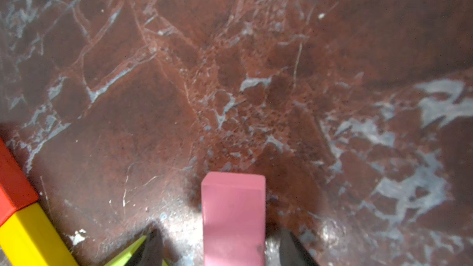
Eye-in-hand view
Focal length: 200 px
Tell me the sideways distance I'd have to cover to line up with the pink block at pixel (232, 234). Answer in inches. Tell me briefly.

Best guess: 0.2 inches to the right.

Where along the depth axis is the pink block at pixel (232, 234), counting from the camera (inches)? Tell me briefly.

3.7 inches, roughly.

